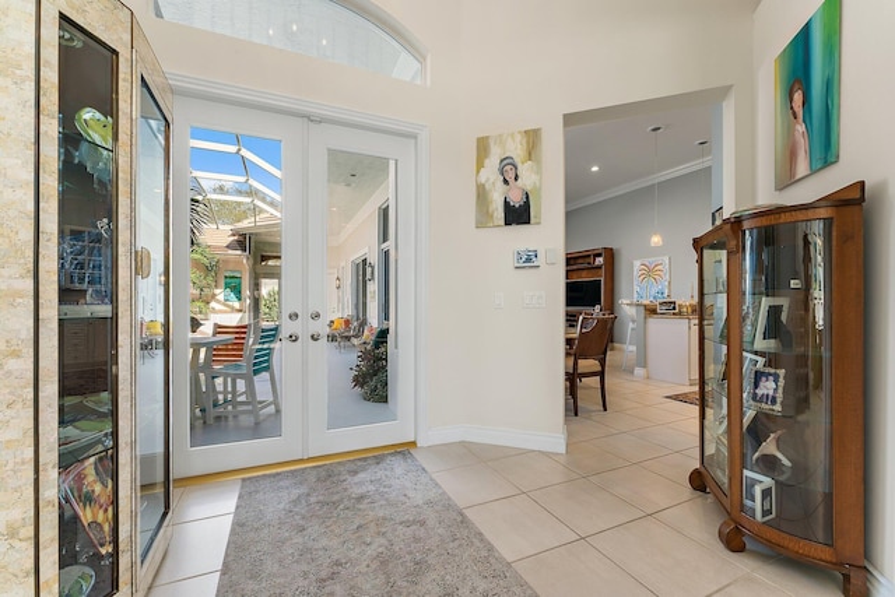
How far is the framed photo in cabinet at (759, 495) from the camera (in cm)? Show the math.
Edge pixels: (759, 473), (759, 522)
Actual size ≈ 21.4 cm
Apparent size = 522 - 473 = 49 px
Focal length ≈ 380 px
Distance from the camera = focal length · actual size / apparent size = 380 · 21.4 / 49 = 166.0 cm
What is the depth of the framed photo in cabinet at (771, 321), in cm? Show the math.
Edge pixels: (776, 296), (764, 351)
Actual size ≈ 25.7 cm
Apparent size = √((776 - 764)² + (351 - 296)²) = 56 px
Distance from the camera = focal length · actual size / apparent size = 380 · 25.7 / 56 = 174.4 cm
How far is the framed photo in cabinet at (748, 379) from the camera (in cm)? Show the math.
Edge pixels: (748, 351), (748, 403)
Actual size ≈ 23.5 cm
Apparent size = 403 - 351 = 52 px
Distance from the camera = focal length · actual size / apparent size = 380 · 23.5 / 52 = 171.7 cm
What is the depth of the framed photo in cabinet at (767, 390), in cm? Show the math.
Edge pixels: (767, 367), (767, 412)
Actual size ≈ 20.4 cm
Apparent size = 412 - 367 = 45 px
Distance from the camera = focal length · actual size / apparent size = 380 · 20.4 / 45 = 172.3 cm
